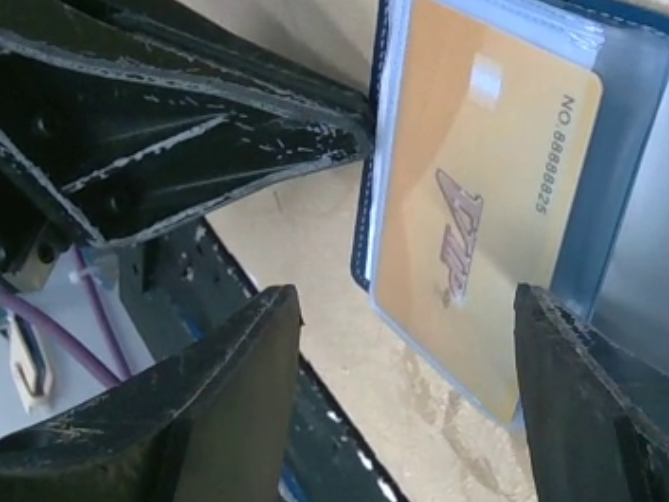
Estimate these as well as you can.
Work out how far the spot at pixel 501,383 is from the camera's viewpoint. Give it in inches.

Around 6.5 in.

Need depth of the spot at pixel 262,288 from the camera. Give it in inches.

12.0 in, roughly.

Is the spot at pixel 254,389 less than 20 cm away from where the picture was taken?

Yes.

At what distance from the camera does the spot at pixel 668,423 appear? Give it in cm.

About 7.6 cm.

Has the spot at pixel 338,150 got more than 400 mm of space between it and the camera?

No.

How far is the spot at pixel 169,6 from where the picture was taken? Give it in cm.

The camera is 18.8 cm from the spot at pixel 169,6.

